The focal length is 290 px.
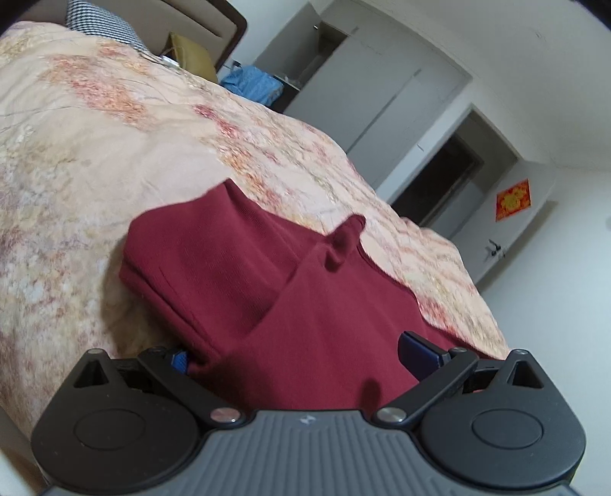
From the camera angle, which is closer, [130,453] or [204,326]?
[130,453]

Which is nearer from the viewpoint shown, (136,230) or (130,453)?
(130,453)

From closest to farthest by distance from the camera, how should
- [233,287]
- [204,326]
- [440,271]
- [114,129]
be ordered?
[204,326] → [233,287] → [114,129] → [440,271]

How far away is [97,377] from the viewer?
0.073 metres

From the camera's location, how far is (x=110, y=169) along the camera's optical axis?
0.516ft

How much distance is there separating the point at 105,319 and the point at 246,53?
2842mm

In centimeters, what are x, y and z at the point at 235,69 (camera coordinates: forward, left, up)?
(214.5, 69.5, 183.4)

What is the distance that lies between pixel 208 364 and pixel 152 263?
5.5 cm

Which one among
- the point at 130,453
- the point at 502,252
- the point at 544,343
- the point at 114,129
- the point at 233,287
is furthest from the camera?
the point at 502,252

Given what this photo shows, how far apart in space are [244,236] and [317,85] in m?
3.063

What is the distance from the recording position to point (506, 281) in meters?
2.223

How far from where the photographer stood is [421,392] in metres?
0.069

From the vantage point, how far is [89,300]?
0.107 metres

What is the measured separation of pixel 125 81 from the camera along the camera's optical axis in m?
0.297

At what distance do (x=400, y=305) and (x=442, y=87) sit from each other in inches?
121.73

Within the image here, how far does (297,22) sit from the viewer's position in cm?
215.6

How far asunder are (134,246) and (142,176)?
0.085 metres

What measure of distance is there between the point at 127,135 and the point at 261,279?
0.612 feet

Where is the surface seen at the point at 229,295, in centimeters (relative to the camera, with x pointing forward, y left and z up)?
(14.2, 4.1, -1.6)

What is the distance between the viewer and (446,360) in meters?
0.096

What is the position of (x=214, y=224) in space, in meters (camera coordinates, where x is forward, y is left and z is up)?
(0.164, 0.057, 0.024)

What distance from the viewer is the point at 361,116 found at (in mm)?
2619

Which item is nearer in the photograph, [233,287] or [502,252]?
[233,287]
